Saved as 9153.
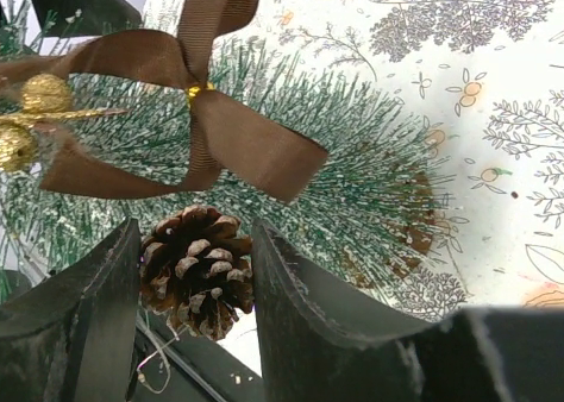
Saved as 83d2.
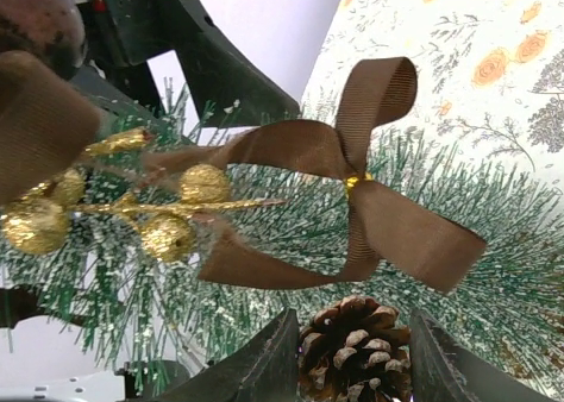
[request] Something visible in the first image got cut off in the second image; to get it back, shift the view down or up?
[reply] Down
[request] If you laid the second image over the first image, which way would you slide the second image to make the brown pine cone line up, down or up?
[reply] Up
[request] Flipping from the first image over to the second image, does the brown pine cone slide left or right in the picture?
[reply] Right
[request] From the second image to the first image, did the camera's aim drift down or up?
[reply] Down
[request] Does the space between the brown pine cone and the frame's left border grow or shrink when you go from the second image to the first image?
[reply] Shrink
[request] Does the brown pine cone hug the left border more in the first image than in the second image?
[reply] Yes
